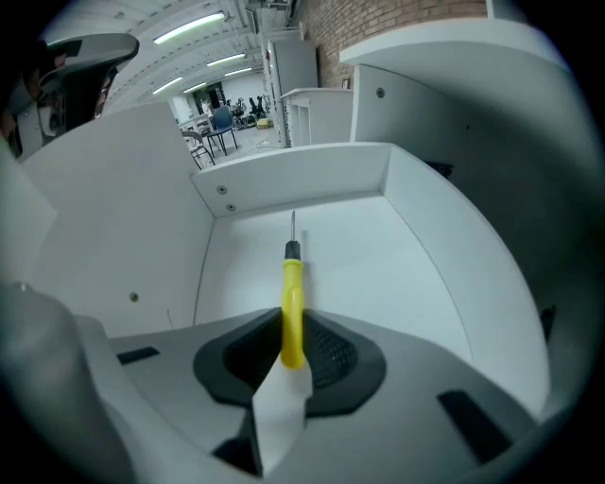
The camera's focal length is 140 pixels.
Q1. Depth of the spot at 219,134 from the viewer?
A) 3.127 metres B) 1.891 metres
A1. B

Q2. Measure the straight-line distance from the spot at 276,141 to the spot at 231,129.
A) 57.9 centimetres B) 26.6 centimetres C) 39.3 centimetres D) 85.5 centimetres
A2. D

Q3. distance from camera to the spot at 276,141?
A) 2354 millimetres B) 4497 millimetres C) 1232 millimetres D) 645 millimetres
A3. A

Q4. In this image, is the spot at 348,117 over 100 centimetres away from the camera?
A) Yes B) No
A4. B

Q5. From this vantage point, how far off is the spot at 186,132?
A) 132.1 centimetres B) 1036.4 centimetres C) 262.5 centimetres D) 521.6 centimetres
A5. A

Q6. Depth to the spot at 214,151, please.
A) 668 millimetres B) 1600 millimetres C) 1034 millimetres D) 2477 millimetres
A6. D

